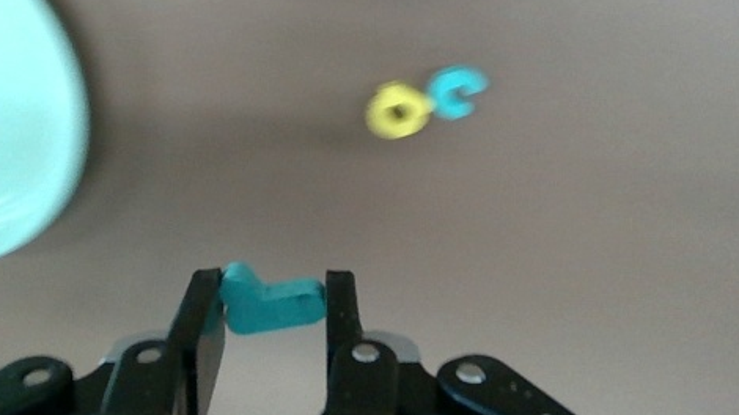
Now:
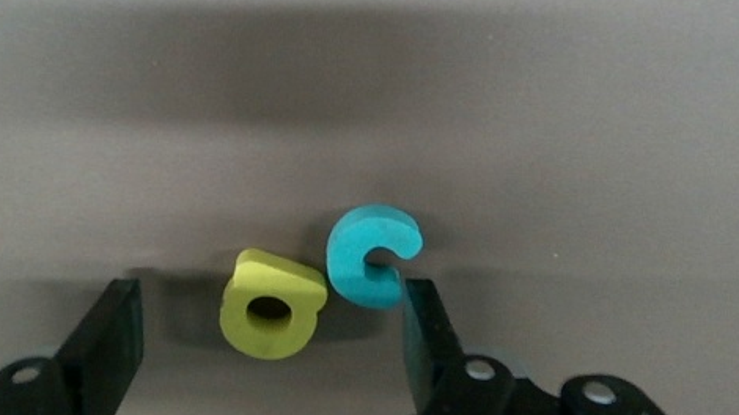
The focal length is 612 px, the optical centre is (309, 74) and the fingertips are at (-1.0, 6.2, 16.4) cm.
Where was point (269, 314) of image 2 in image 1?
[396, 115]
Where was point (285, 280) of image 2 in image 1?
[409, 97]
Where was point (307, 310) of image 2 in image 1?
[421, 112]
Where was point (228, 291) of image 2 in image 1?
[371, 103]
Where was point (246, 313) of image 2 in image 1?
[382, 114]
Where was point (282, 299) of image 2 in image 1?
[406, 106]
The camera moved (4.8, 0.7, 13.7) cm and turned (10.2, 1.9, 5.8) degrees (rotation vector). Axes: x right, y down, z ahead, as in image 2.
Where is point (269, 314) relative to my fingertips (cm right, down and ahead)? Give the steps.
Same point in image 1: (396, 115)
Lens distortion: small
With the camera's turn undone = (396, 115) rotated by (-10.2, -1.9, -5.8) degrees = (387, 218)
Disparity in x = 387 - 269 = 118 px
Pixels from centre = 387 - 309 = 78 px
Depth = (focal length * move right - pixels from centre * move ahead) / disparity = (612 * 4.8 - 78 * 13.7) / 118 = (2937.6 - 1068.6) / 118 = 1869 / 118 = 15.8 cm
Right of the camera = (x - centre x) * depth / focal length = (269 - 309) * 15.8 / 612 = -1.0 cm
Down from the camera = (y - centre y) * depth / focal length = (314 - 74) * 15.8 / 612 = 6.2 cm
From the fingertips = (right, down, depth) - fingertips = (-1.0, 6.2, 15.8) - (-1.0, 6.2, 16.4) = (0.0, 0.0, -0.6) cm
Between the fingers? yes
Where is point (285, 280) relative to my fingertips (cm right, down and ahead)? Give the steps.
Same point in image 1: (409, 97)
Lens distortion: small
With the camera's turn undone = (409, 97) rotated by (-10.2, -1.9, -5.8) degrees = (398, 198)
Disparity in x = 398 - 285 = 113 px
Pixels from centre = 398 - 309 = 89 px
Depth = (focal length * move right - pixels from centre * move ahead) / disparity = (612 * 4.8 - 89 * 13.7) / 113 = (2937.6 - 1219.3) / 113 = 1718.3 / 113 = 15.2 cm
Right of the camera = (x - centre x) * depth / focal length = (285 - 309) * 15.2 / 612 = -0.6 cm
Down from the camera = (y - centre y) * depth / focal length = (280 - 74) * 15.2 / 612 = 5.1 cm
From the fingertips = (right, down, depth) - fingertips = (-0.6, 5.1, 15.2) - (-1.0, 6.2, 16.4) = (0.4, -1.1, -1.2) cm
Between the fingers? maybe
